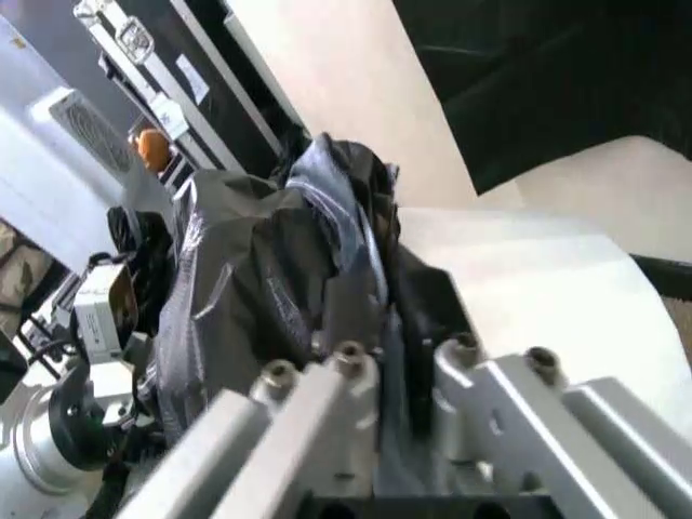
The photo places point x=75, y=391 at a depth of 266 mm.
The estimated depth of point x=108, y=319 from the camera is 253 mm.
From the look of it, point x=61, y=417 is 265 mm from the camera.
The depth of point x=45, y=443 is 267 mm.
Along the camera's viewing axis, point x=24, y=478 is 271 mm out.
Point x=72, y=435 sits 266 mm from the camera.
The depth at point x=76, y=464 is 274 mm.
